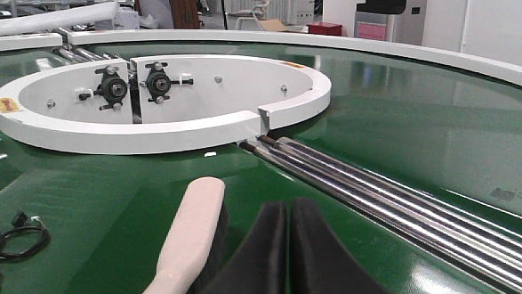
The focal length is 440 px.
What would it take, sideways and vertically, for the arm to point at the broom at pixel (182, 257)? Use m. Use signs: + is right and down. (-0.073, 0.137)
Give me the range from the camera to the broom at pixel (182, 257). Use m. 0.322
